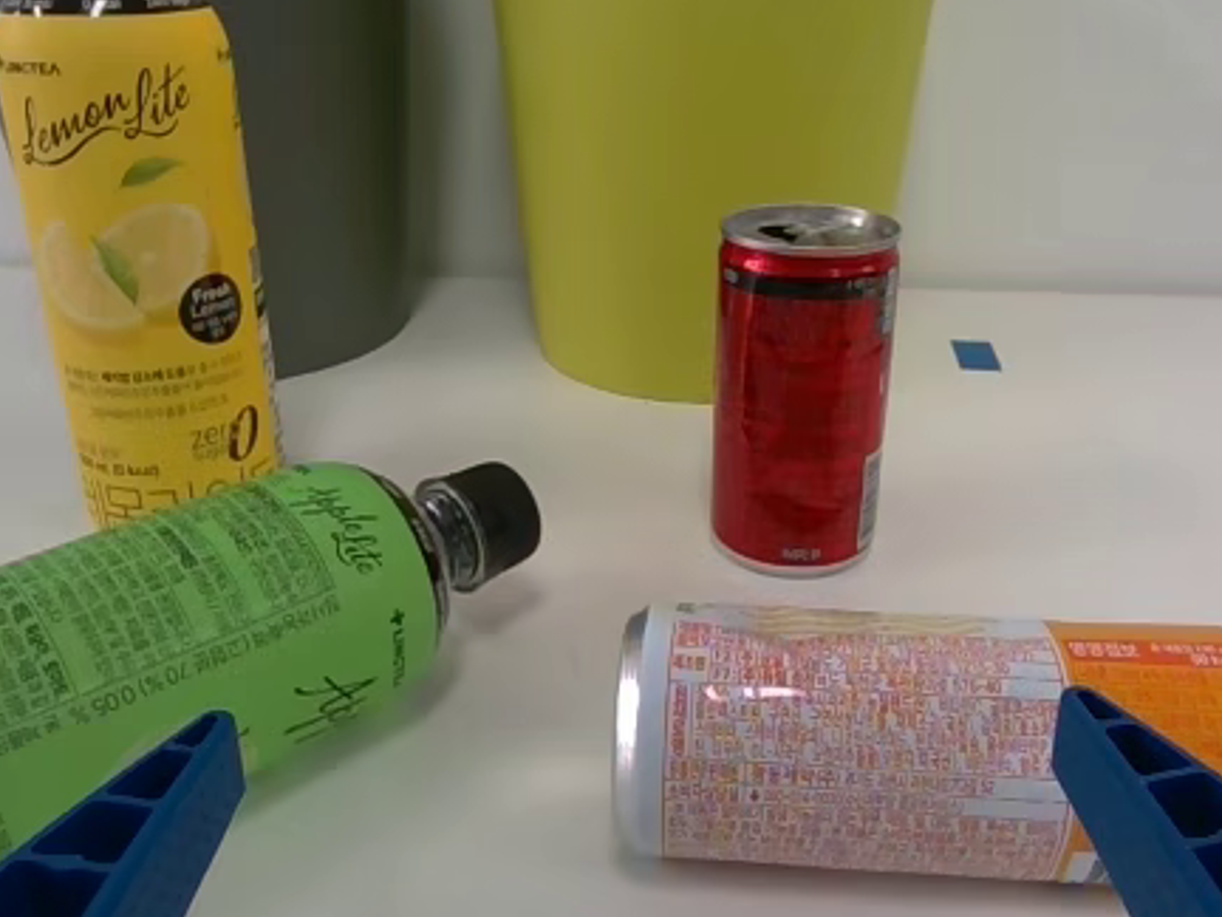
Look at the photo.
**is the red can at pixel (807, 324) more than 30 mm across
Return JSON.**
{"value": true}

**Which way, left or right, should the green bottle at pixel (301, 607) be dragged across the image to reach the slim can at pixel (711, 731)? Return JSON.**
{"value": "right"}

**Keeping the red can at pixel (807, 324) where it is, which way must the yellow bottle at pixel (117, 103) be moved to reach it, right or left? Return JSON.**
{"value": "right"}

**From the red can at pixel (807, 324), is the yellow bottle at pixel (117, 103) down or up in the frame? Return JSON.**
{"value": "up"}

